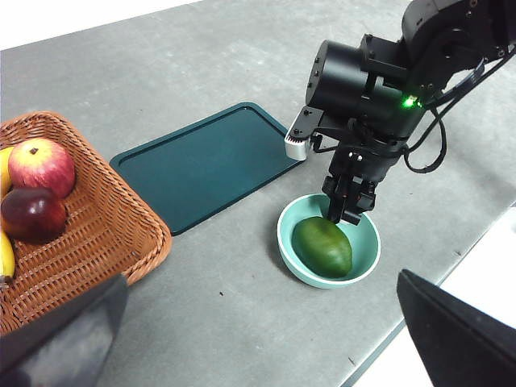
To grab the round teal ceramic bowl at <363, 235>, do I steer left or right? right
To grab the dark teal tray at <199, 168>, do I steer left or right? left
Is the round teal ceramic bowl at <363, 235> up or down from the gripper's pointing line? down
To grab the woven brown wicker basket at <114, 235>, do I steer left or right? left
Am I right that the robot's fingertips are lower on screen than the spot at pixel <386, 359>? no
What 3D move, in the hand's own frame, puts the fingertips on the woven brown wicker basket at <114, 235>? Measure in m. left: 0.182 metres; down: 0.131 metres; forward: 0.291 metres
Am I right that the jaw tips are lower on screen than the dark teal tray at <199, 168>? yes
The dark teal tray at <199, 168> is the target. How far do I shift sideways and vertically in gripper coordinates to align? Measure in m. left: 0.095 metres; down: 0.081 metres
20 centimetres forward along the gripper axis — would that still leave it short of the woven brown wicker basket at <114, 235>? yes
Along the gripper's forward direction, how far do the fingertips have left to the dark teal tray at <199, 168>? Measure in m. 0.406 metres
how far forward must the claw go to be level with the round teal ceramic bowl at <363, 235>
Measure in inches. 11.9 inches
